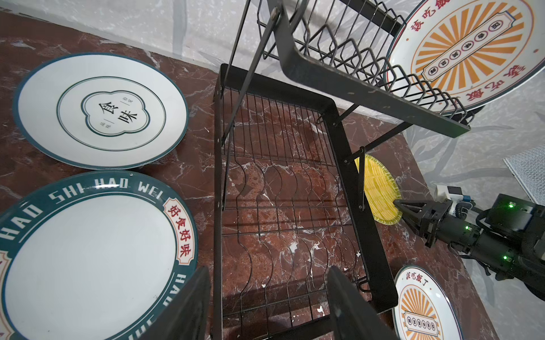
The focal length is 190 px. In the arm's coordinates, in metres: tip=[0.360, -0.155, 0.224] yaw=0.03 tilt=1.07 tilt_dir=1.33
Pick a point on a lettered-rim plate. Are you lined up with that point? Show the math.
Lettered-rim plate: at (88, 259)
Going straight down, the gripper lands at: (202, 286)
Offset right in the image ≈ -0.131 m
Offset up in the image ≈ 0.024 m
Image right, in the arm's axes = (cos(yaw), sin(yaw)) = (cos(0.03), sin(0.03)) = (1.000, 0.030)
Image up, in the arm's axes = (-sin(yaw), cos(yaw)) = (-0.030, 1.000)
Move = offset right × image right + offset up × image up = -0.131 × (1.000, 0.030) + 0.024 × (-0.030, 1.000) = (-0.132, 0.020) m
Goal = tip + move = (0.360, -0.155) + (-0.132, 0.020) = (0.228, -0.135) m
Length of the move = √((-0.132)² + 0.020²) = 0.134 m
Lined up (within 0.02 m)? 0.134 ≥ 0.02, so no
